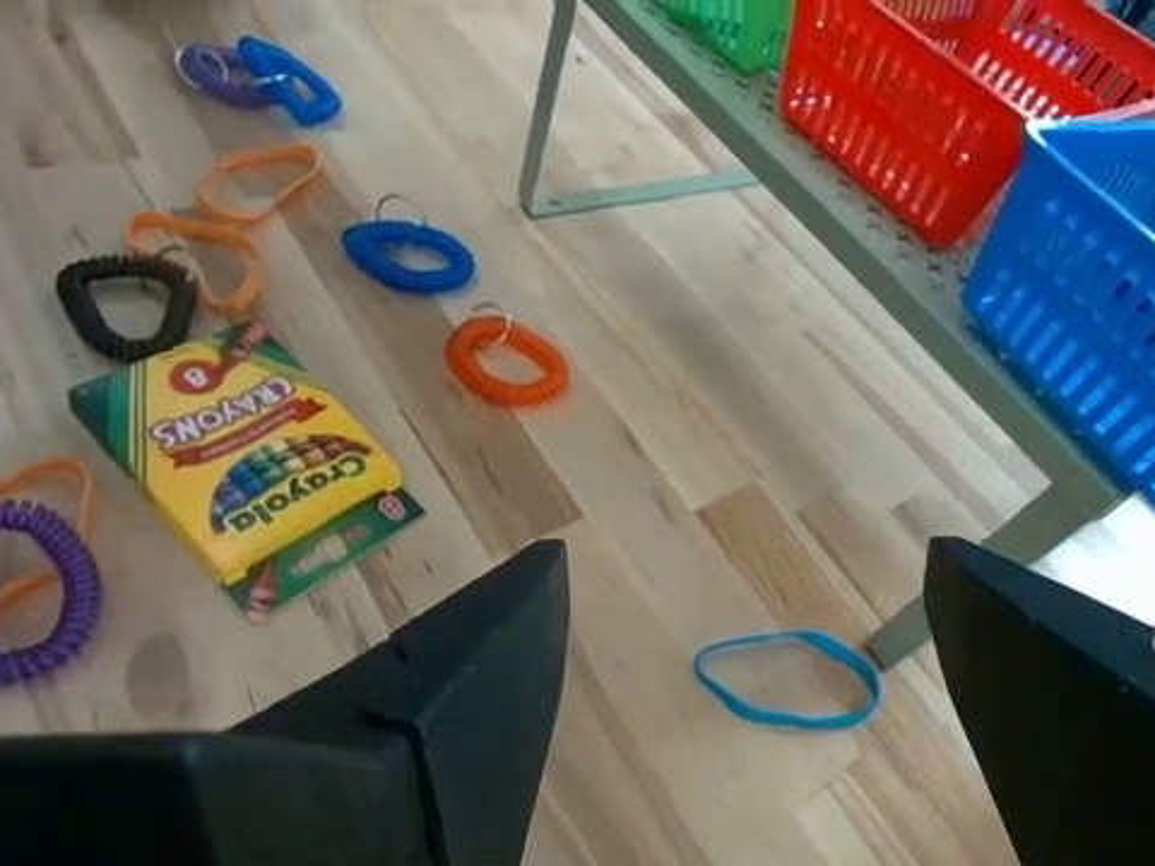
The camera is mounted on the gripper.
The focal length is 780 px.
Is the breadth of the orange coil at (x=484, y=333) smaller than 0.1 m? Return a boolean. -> True
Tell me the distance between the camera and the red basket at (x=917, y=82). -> The red basket at (x=917, y=82) sits about 0.250 m away.
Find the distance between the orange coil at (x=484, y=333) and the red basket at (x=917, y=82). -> Close to 0.218 m.
